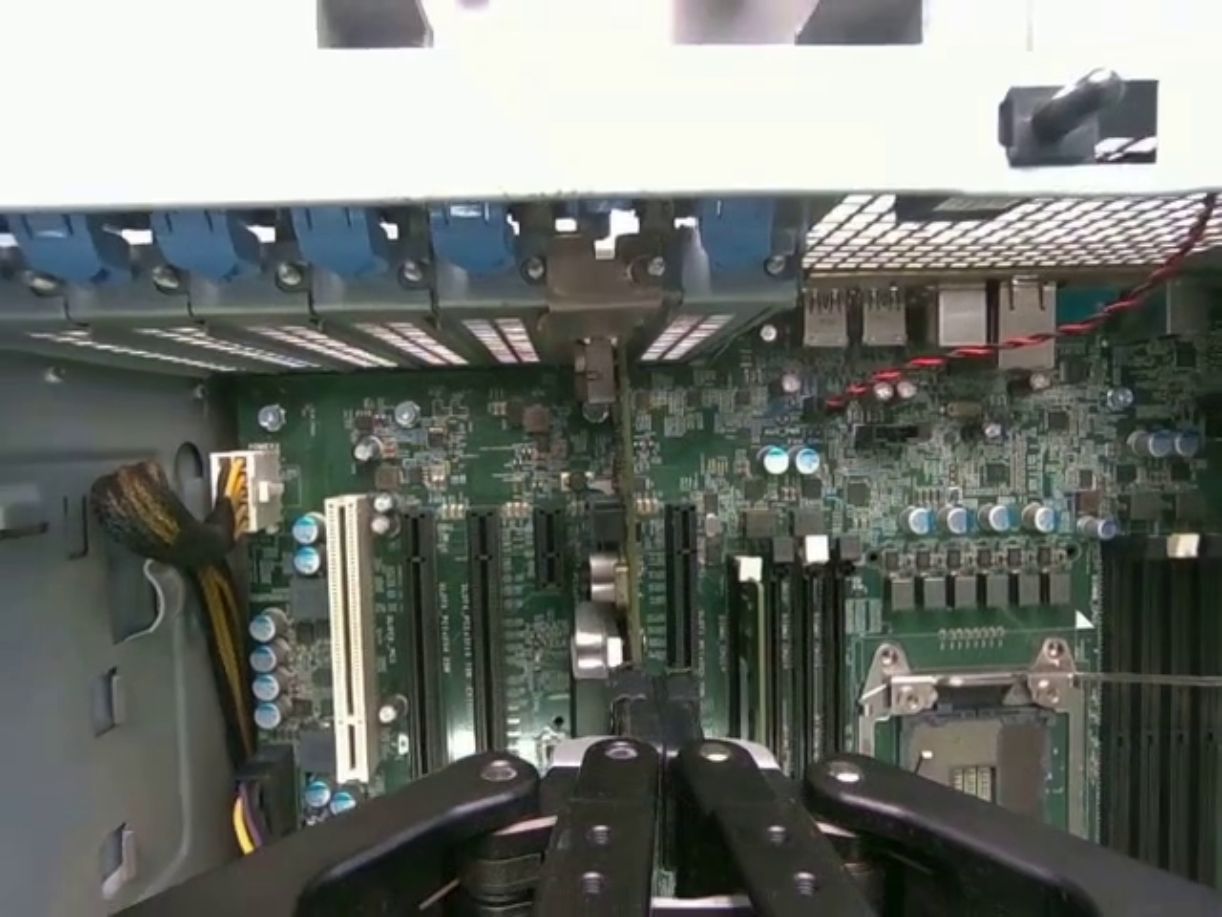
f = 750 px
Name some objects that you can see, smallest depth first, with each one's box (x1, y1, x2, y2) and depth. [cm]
blue plastic clip: [10, 214, 132, 285]; 11.1 cm
blue plastic clip: [151, 210, 262, 283]; 11.2 cm
blue plastic clip: [292, 206, 390, 277]; 11.3 cm
blue plastic clip: [430, 204, 517, 277]; 11.5 cm
blue plastic clip: [697, 199, 777, 273]; 11.6 cm
black yellow cable bundle: [92, 458, 256, 768]; 16.4 cm
white power connector: [210, 449, 284, 535]; 21.3 cm
white expansion slot: [325, 495, 378, 783]; 22.0 cm
black memory slot: [533, 508, 565, 588]; 22.6 cm
black memory slot: [726, 556, 758, 737]; 22.8 cm
black memory slot: [466, 508, 508, 751]; 22.8 cm
black memory slot: [664, 504, 701, 669]; 23.2 cm
black memory slot: [403, 510, 449, 778]; 23.2 cm
black memory slot: [790, 562, 821, 776]; 23.6 cm
black memory slot: [817, 556, 852, 755]; 23.9 cm
green motherboard: [237, 313, 1222, 837]; 24.1 cm
black expansion slot: [1100, 537, 1222, 885]; 24.7 cm
black memory slot: [1163, 564, 1201, 875]; 24.7 cm

